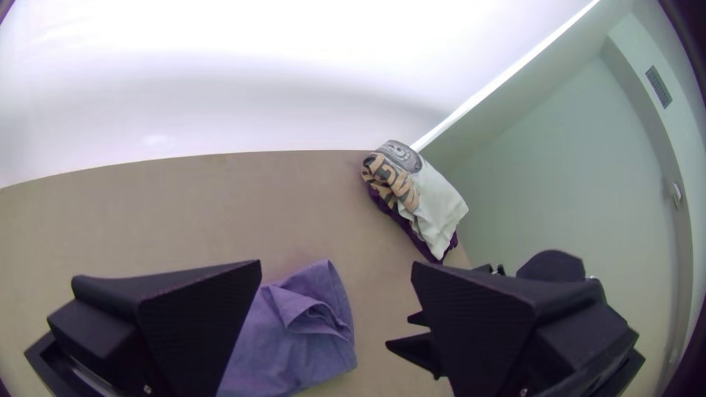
nearer the camera? point (488, 163) or point (221, 201) point (221, 201)
how far away is point (366, 87) from the camera in this shot
Report lengths in m. 0.53 metres
How far is point (517, 120) from where the picture was taken? Report lengths in m. 1.33 metres
How far into the scene is point (456, 170), counting from the camera? Report lengths in m. 1.80 metres
